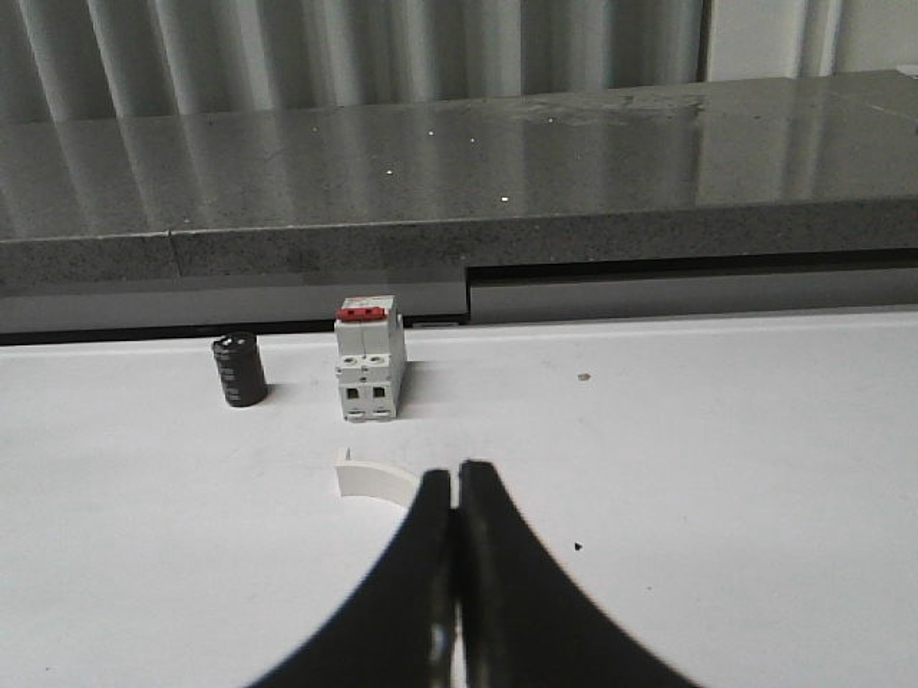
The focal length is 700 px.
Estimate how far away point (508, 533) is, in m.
0.09
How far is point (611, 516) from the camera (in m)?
0.38
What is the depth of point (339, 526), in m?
0.39
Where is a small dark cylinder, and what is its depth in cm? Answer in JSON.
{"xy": [237, 357], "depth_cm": 48.0}
